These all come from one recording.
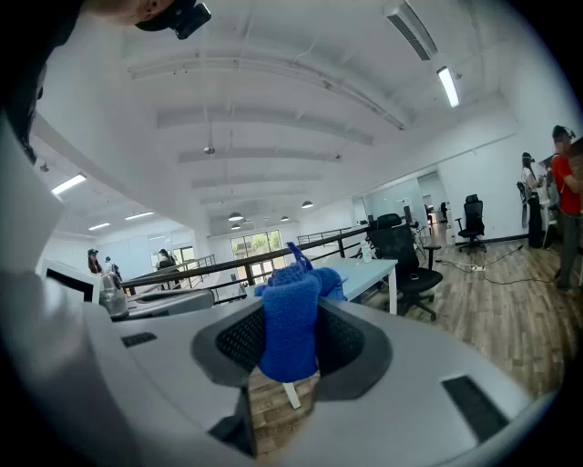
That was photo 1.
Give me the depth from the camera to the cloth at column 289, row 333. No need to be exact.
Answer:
8 cm
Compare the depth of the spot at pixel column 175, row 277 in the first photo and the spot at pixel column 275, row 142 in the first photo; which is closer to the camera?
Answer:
the spot at pixel column 175, row 277 in the first photo
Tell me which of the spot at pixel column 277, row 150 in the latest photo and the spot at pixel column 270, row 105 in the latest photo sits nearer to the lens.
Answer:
the spot at pixel column 270, row 105 in the latest photo
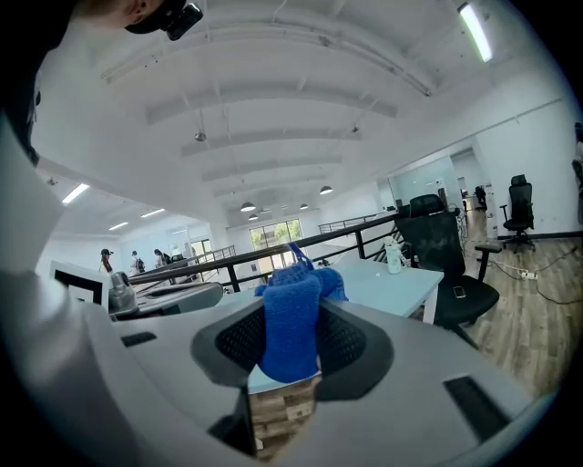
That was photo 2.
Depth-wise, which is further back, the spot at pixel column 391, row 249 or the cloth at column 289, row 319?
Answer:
the spot at pixel column 391, row 249
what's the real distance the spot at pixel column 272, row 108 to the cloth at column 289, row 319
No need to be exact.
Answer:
358 cm
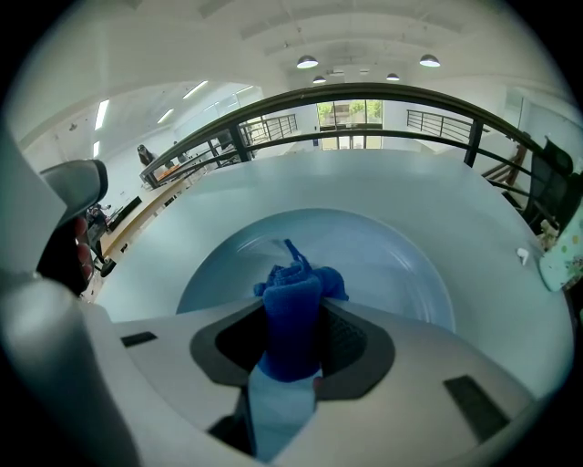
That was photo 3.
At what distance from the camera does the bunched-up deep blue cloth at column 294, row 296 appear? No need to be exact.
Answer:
8 cm
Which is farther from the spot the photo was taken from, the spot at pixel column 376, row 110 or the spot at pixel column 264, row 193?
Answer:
the spot at pixel column 376, row 110
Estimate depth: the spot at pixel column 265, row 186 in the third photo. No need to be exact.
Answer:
34 cm
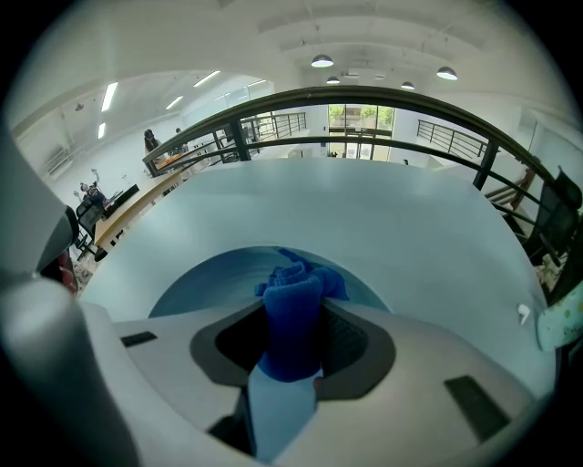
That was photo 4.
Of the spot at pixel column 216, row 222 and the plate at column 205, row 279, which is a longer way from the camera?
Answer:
the spot at pixel column 216, row 222
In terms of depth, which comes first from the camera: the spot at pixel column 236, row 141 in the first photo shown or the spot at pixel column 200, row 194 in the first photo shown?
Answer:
the spot at pixel column 236, row 141 in the first photo shown
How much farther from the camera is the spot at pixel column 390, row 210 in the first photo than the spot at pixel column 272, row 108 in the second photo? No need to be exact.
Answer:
254 cm
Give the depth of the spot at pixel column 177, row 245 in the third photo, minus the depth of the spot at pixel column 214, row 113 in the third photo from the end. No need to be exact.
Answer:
-183 cm
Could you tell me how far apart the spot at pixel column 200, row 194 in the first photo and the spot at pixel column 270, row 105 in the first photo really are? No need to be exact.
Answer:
448 cm
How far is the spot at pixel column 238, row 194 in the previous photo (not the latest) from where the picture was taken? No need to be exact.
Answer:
34 cm
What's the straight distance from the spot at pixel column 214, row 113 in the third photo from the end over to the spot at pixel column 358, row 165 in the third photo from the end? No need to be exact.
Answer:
486 cm
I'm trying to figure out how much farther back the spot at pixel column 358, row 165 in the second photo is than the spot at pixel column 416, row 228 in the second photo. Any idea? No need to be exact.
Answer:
363 cm
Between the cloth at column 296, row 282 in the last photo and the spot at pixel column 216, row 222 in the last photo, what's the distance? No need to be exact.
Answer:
23 cm
